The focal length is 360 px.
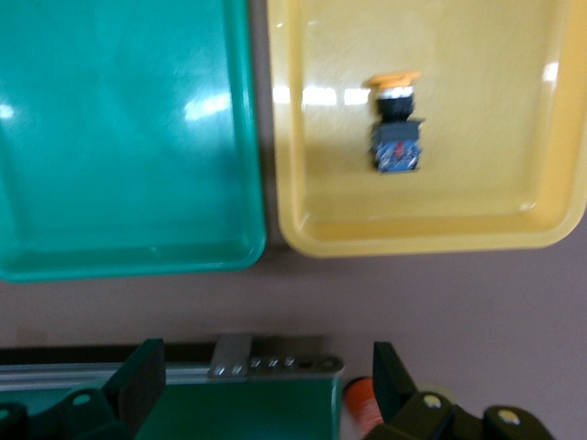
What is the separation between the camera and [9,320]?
348 millimetres

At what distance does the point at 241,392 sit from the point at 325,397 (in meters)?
0.07

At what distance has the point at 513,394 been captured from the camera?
1.250 feet

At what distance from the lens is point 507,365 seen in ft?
1.22

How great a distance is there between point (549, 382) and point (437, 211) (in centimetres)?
23.6

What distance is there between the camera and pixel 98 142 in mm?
308

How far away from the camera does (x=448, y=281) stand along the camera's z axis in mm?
346

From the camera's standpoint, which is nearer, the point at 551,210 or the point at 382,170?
the point at 382,170

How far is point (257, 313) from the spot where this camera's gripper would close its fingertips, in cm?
19.2

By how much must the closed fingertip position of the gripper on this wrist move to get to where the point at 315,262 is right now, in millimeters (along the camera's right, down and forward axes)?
(30, -20, 175)

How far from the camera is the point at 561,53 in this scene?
0.29 metres

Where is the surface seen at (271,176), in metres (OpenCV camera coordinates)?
(-0.022, -0.040, 0.315)

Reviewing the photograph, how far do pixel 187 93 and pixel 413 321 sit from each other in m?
0.30

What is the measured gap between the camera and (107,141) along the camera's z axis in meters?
0.31

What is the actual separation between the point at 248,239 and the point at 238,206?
0.103 ft

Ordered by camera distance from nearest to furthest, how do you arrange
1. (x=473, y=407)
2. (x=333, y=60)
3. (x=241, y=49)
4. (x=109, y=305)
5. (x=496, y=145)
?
(x=241, y=49), (x=333, y=60), (x=496, y=145), (x=109, y=305), (x=473, y=407)

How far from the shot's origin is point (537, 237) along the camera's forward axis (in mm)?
313

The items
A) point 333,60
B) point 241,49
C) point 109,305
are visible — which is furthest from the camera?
point 109,305

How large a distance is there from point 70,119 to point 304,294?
262mm

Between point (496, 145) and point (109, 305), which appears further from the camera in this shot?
point (109, 305)

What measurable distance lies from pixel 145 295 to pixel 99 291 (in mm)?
44

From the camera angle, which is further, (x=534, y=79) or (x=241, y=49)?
(x=534, y=79)

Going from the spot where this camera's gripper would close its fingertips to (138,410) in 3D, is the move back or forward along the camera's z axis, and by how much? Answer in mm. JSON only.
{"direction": "back", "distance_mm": 40}

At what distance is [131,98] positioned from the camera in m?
0.30

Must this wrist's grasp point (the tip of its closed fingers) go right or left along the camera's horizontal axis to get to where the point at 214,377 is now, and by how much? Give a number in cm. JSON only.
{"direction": "left", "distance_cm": 5.8}

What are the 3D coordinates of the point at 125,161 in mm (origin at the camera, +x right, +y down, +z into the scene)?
(-151, -53, 312)

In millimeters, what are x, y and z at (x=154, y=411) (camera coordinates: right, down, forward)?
(-120, 161, 299)
